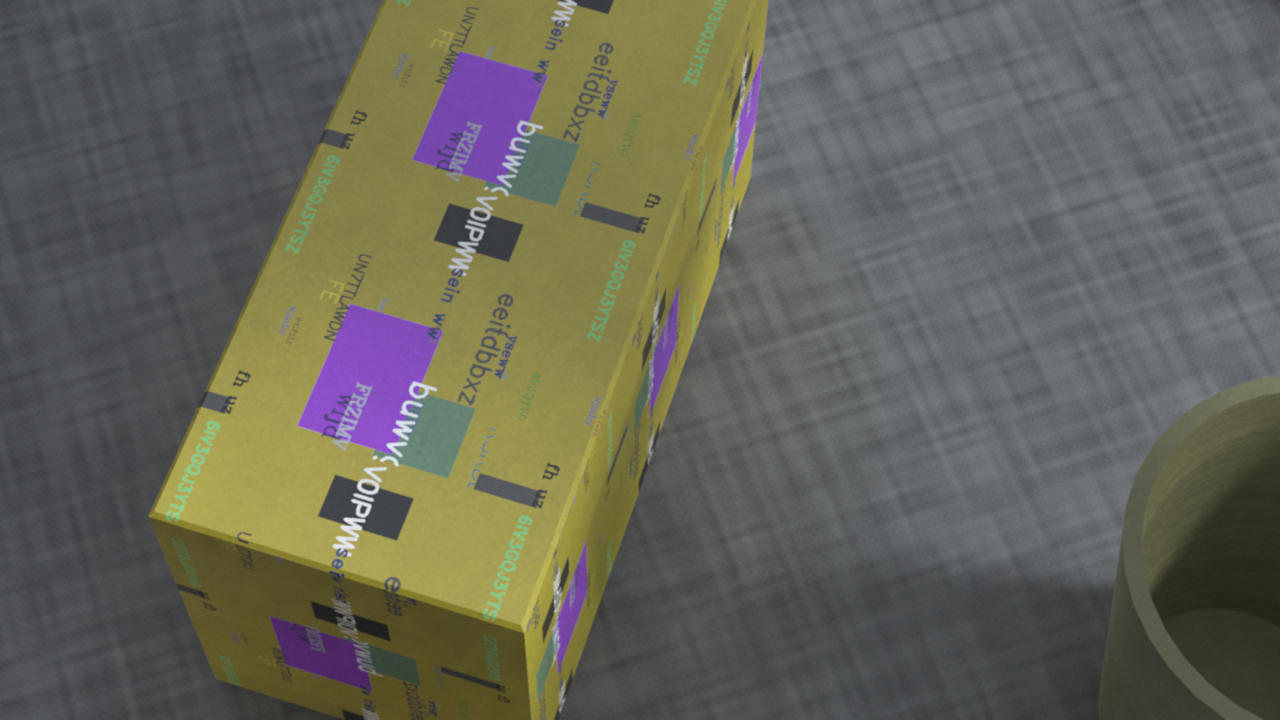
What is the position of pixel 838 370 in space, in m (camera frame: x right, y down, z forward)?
(0.039, 0.002, 0.476)

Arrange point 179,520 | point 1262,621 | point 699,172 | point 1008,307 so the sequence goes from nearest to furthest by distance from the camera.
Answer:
1. point 179,520
2. point 699,172
3. point 1262,621
4. point 1008,307

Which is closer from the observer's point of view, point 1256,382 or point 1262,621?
point 1256,382

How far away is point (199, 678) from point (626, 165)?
12.6cm

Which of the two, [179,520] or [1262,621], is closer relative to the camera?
[179,520]

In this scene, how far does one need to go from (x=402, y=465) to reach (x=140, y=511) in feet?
0.322

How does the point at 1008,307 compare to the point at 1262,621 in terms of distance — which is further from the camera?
the point at 1008,307

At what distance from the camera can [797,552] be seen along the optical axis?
0.458 metres

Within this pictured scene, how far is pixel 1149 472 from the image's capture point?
384mm

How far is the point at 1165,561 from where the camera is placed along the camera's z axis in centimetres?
42.5

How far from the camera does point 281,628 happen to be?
1.332 feet

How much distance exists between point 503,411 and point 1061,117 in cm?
17.1

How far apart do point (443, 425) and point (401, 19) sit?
0.079 m

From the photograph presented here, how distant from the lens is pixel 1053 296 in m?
0.484

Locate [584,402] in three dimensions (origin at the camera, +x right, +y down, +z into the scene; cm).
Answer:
(-0.9, 0.7, 38.8)

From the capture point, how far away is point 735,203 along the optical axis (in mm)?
483

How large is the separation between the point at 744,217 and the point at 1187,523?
0.119 m

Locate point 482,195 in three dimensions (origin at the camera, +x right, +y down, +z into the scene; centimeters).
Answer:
(-2.6, -2.8, 40.5)

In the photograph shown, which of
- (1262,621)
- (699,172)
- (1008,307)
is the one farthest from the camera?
(1008,307)

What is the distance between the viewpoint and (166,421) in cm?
46.9

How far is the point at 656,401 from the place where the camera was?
449 millimetres

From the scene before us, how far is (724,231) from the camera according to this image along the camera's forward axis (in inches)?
18.82
